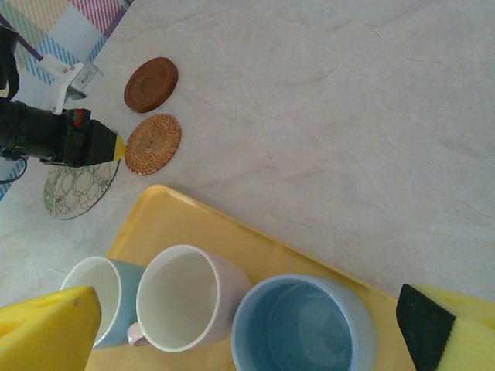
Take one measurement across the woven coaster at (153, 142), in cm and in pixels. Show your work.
True span ≈ 10.6 cm
Edges: (128, 168), (176, 120)
Span in pixels = √((176 − 128)² + (168 − 120)²) = 68 px
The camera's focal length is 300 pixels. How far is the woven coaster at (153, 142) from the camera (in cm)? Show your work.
Distance = focal length × true span ÷ span in pixels = 300 × 10.6 ÷ 68 = 46.8 cm
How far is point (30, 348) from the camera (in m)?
0.065
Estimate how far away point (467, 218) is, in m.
0.265
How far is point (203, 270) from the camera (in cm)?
30.4
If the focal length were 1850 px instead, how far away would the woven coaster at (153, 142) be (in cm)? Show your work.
Distance = focal length × true span ÷ span in pixels = 1850 × 10.6 ÷ 68 = 288.4 cm
